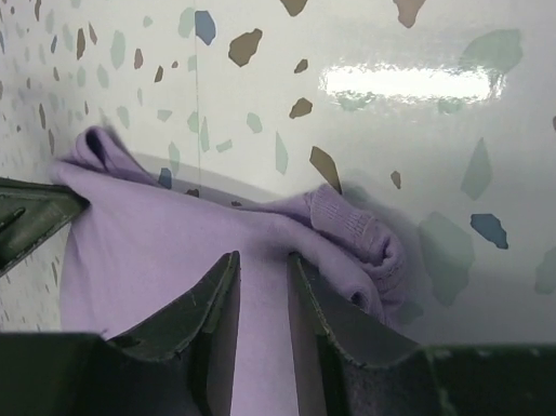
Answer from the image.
**Which is the more distant of pixel (67,170) and pixel (185,206)?**
pixel (67,170)

**Say the depth of pixel (17,65). Measure in cm. Just the number.**
35.0

**depth of pixel (358,8)
Measure in cm. Just the number.**
12.3

**distance from camera to pixel (355,28) in cm? Just the number.**
12.5

**What is the distance between the camera and pixel (383,358) in cm? Just the number.**
4.2

**how far away is pixel (173,178) from the camera in this shot
Measure in cm. Just the number.**
21.2

**What is the Euclidean distance between pixel (17,65) and pixel (383,358) in cm? Just the number.**
40.8

